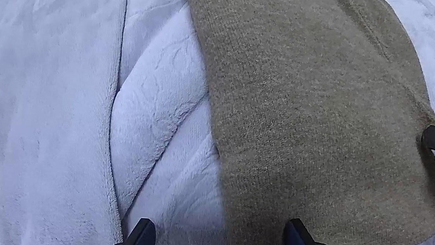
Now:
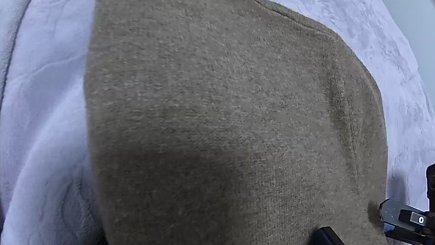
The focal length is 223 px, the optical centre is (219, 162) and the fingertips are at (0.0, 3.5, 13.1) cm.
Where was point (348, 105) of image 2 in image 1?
[352, 0]
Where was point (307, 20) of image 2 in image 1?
out of view
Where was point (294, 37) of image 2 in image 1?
out of view
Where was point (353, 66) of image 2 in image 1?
out of view
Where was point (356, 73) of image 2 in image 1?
out of view
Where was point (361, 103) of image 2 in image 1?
[363, 0]
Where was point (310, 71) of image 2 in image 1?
out of view
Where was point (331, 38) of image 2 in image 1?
out of view
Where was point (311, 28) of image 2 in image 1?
out of view
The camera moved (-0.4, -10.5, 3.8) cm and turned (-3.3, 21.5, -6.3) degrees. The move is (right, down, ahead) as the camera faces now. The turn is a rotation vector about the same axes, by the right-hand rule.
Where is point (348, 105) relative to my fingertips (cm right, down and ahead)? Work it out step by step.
Match in image 1: (352, 0)
Lens distortion: too large to triangulate
Depth by eye ≈ 12.6 cm
Right of the camera ≈ 8.5 cm
Down from the camera ≈ -3.8 cm
From the fingertips = (right, down, depth) - fingertips = (8.5, -3.8, 12.6) - (0.0, 3.5, 13.1) = (8.5, -7.3, -0.5) cm
Between the fingers? no
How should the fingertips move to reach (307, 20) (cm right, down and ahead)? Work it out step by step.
Match in image 1: out of view, so can't triangulate
Depth by eye ≈ 11.8 cm
Right of the camera ≈ 5.9 cm
Down from the camera ≈ -9.5 cm
From the fingertips = (right, down, depth) - fingertips = (5.9, -9.5, 11.8) - (0.0, 3.5, 13.1) = (5.9, -13.0, -1.3) cm
Between the fingers? no
